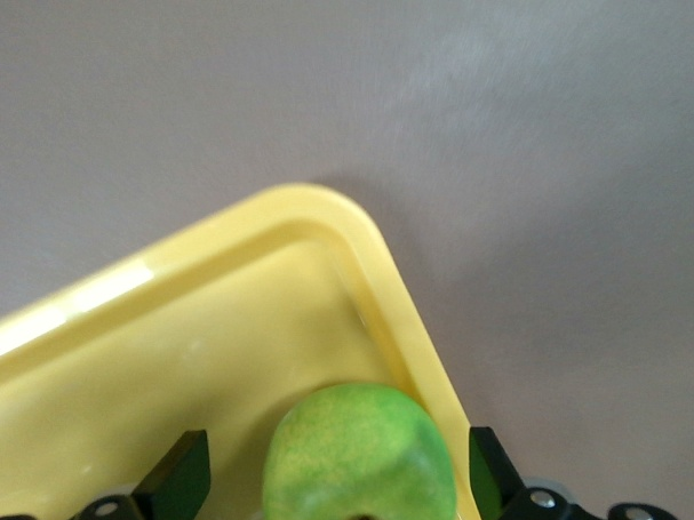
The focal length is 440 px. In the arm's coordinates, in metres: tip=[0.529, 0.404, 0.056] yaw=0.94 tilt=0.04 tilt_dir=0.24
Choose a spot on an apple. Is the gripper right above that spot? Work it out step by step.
Apple: pixel (356, 465)
Where the gripper would land: (339, 434)
Gap right in the picture ≈ 0.006 m
Gap up in the picture ≈ -0.008 m
Picture right, in the arm's axes = (cos(yaw), sin(yaw)) = (cos(0.94), sin(0.94)) = (0.590, 0.808)
Picture up, in the arm's axes = (-sin(yaw), cos(yaw)) = (-0.808, 0.590)
Move = gap right · picture right + gap up · picture up = 0.006 · (0.590, 0.808) + (-0.008) · (-0.808, 0.590) = (0.010, 0.000) m
Goal = tip + move = (0.529, 0.404) + (0.010, 0.000) = (0.539, 0.404) m
Distance to move = √(0.010² + 0.000²) = 0.010 m
Lined up (within 0.02 m)? 0.010 < 0.02, so yes
